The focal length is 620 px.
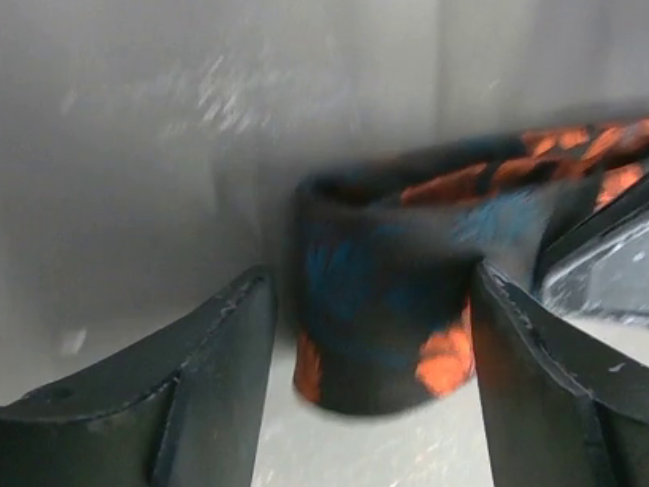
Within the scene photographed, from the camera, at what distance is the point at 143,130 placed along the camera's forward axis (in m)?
0.127

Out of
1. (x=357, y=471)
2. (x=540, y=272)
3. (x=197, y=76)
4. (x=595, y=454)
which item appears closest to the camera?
(x=595, y=454)

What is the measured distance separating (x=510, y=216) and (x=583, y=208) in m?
0.035

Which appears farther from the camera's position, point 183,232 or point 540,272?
point 540,272

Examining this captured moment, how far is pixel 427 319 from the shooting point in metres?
0.145

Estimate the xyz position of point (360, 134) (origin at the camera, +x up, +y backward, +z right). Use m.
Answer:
(0.028, -0.158, 0.010)

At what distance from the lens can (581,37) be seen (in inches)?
7.81

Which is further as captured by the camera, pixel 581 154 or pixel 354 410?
pixel 581 154

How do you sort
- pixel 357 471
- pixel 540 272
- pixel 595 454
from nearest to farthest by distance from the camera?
pixel 595 454 < pixel 540 272 < pixel 357 471

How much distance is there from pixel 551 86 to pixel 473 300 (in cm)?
9.6

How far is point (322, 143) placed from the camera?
0.153 meters

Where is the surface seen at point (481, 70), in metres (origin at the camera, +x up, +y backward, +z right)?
(0.051, -0.176, 0.046)

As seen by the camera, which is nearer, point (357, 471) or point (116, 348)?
point (116, 348)

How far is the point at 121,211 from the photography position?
13.0 cm

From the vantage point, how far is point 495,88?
182mm

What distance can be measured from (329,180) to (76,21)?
0.067 metres

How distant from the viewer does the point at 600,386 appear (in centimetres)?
7.7

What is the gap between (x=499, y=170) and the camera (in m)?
0.181

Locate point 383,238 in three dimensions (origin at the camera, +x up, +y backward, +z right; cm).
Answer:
(0.1, -13.4, 1.3)

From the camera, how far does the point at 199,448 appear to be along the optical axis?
0.091 meters

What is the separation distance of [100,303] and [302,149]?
0.057m

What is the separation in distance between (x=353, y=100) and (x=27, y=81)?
2.90 inches

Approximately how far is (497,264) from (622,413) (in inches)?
3.57
